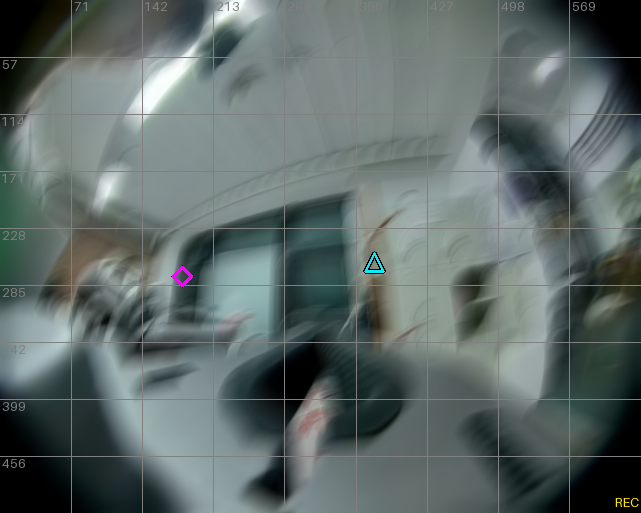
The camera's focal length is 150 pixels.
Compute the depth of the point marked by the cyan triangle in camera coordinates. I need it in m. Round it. 0.5 m
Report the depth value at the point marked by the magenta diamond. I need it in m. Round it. 2.6 m
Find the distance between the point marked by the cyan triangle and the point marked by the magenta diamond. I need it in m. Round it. 3.8 m
